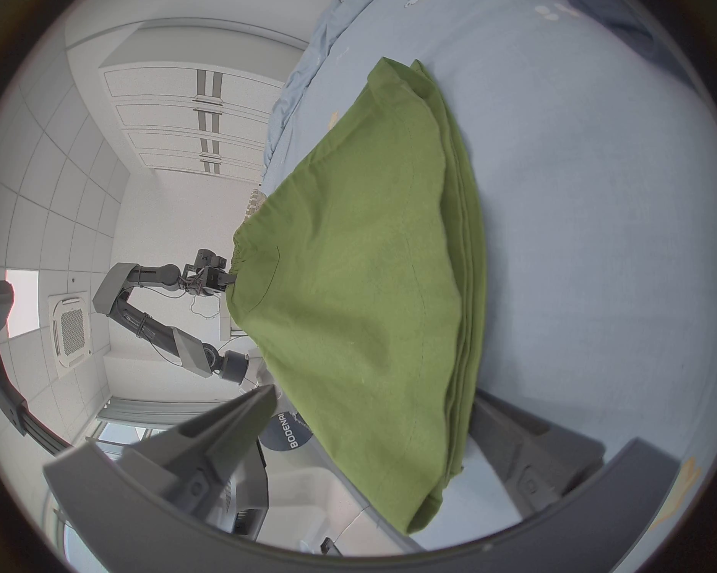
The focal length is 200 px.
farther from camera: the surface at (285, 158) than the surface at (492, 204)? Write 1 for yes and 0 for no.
1
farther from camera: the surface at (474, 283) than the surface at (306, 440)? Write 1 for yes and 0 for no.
0
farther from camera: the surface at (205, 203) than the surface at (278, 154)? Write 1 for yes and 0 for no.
1
